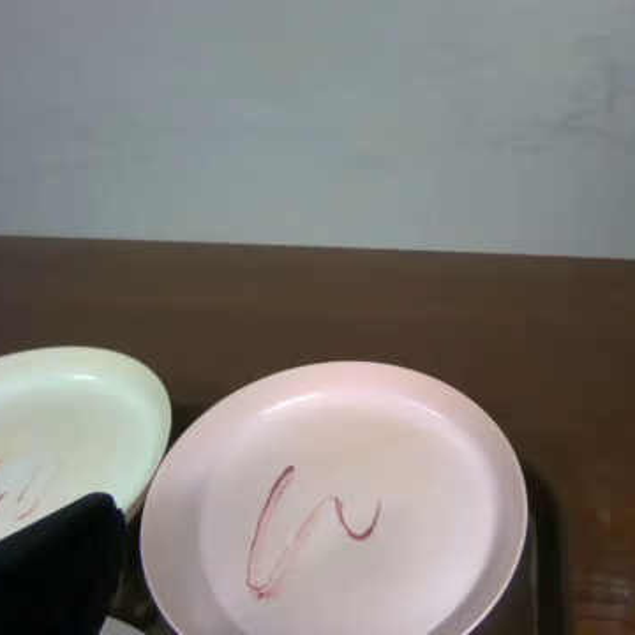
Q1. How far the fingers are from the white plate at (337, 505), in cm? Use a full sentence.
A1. Measured at the fingertips, my distance to the white plate at (337, 505) is 20.9 cm.

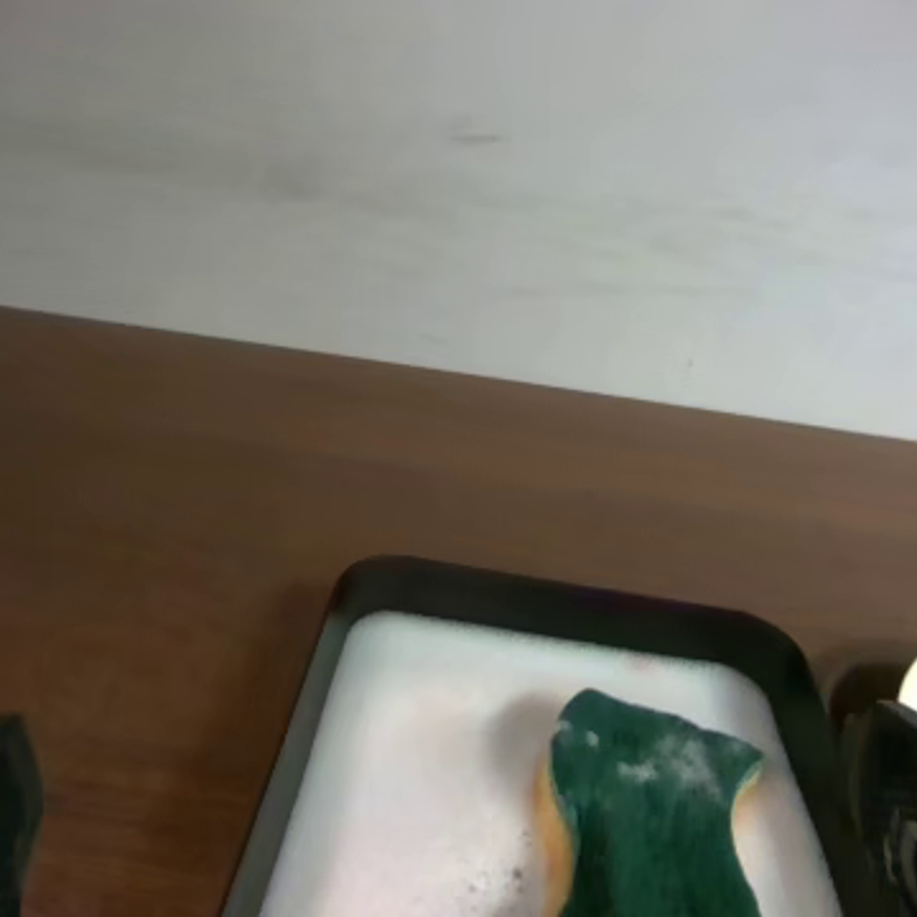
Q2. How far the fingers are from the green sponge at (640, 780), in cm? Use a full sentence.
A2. Measured at the fingertips, my distance to the green sponge at (640, 780) is 19.1 cm.

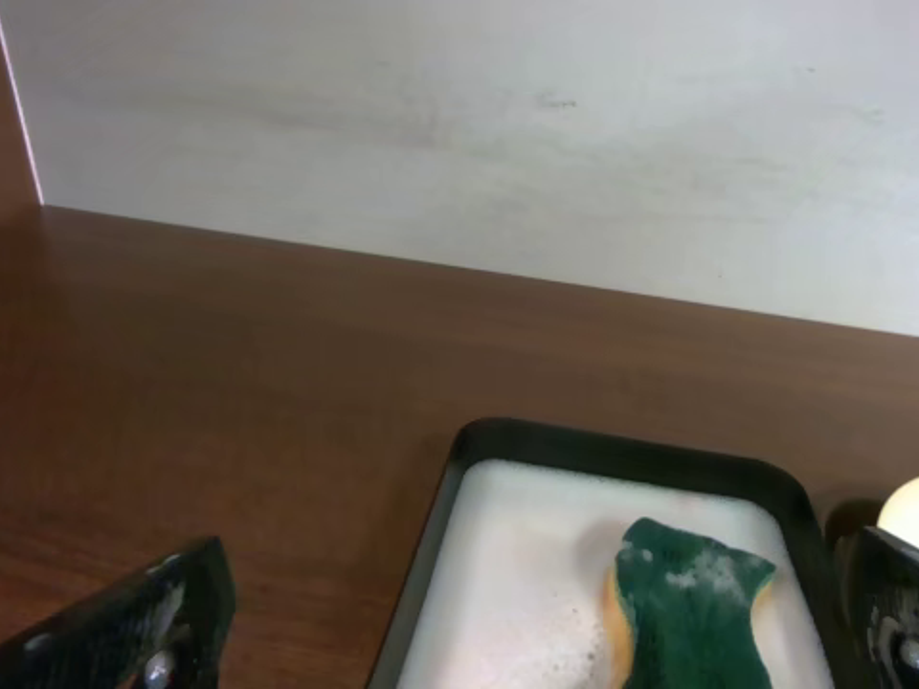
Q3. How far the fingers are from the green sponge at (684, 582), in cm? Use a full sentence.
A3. Measured at the fingertips, my distance to the green sponge at (684, 582) is 19.2 cm.

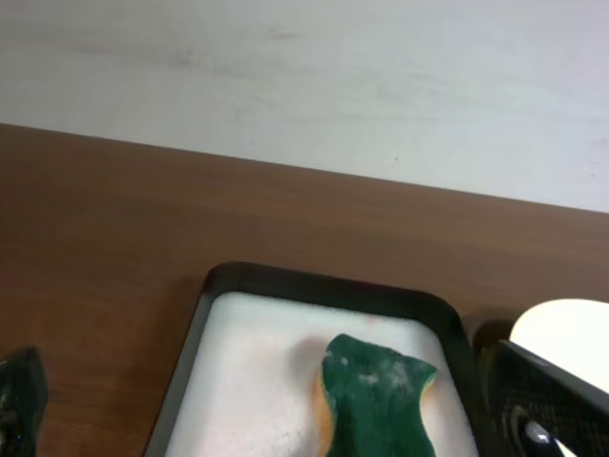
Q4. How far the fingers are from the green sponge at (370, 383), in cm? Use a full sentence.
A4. Measured at the fingertips, my distance to the green sponge at (370, 383) is 19.1 cm.

